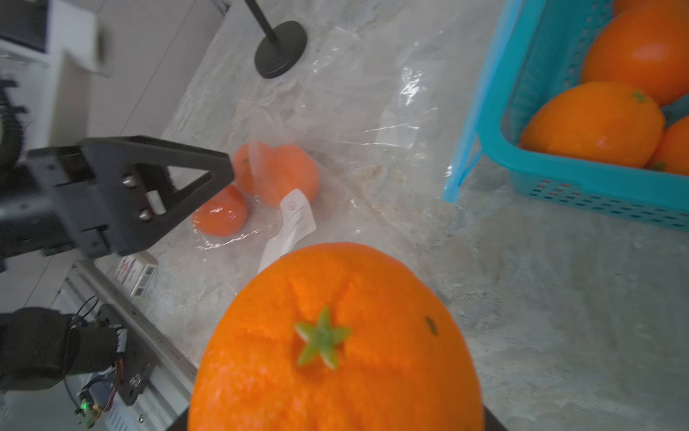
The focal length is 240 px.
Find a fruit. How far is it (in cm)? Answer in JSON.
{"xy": [403, 382], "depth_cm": 5.6}
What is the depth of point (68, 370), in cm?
33.3
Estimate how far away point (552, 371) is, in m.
0.195
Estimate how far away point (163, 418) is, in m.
0.332
